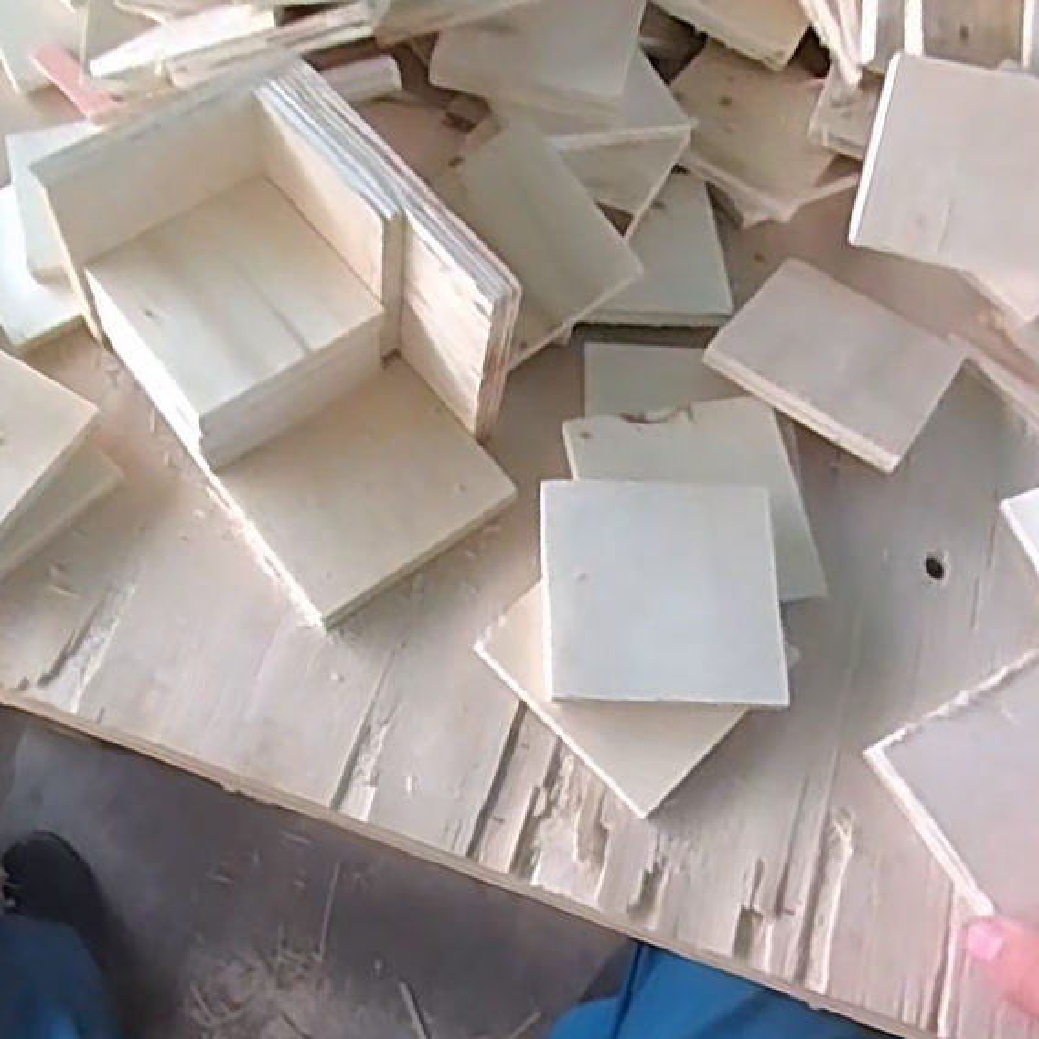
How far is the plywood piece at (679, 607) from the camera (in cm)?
43.9
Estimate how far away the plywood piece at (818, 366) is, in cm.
50.5
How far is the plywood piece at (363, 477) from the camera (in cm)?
48.2
